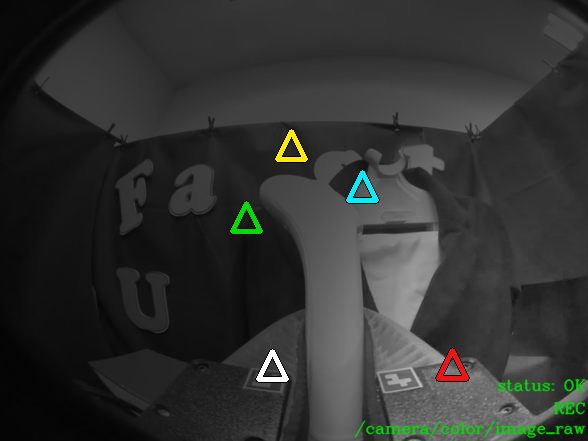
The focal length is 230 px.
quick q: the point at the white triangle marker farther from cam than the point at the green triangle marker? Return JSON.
{"estimate": false}
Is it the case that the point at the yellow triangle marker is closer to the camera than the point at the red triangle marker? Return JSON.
{"estimate": false}
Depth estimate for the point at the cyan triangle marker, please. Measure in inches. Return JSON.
{"estimate_in": 11.8}
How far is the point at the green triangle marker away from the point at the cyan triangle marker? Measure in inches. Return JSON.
{"estimate_in": 20.2}
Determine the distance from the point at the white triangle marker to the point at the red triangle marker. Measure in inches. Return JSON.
{"estimate_in": 2.8}
